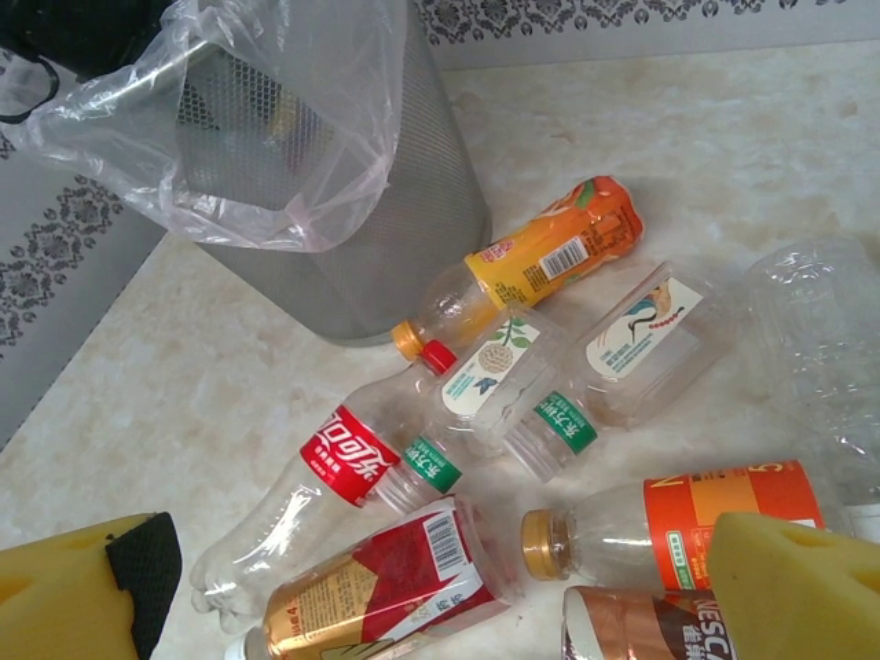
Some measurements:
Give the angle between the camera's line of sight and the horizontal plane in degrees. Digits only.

51

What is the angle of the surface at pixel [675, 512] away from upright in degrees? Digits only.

82

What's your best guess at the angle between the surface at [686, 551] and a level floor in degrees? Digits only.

30

